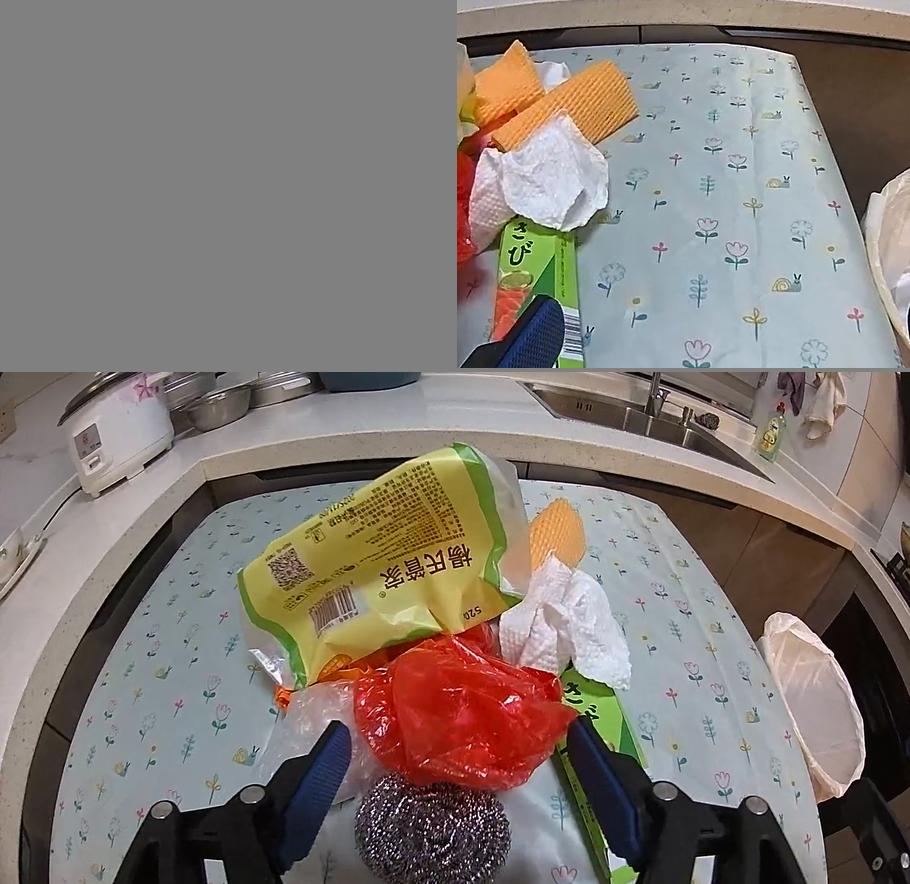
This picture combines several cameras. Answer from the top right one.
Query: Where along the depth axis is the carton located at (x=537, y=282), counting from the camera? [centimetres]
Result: 24.3 centimetres
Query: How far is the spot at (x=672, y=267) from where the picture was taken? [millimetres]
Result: 279 millimetres
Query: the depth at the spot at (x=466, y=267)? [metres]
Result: 0.279 metres
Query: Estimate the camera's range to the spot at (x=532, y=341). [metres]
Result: 0.096 metres
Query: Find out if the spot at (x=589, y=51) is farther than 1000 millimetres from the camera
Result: No
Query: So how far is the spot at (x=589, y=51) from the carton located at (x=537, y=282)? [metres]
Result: 0.375 metres
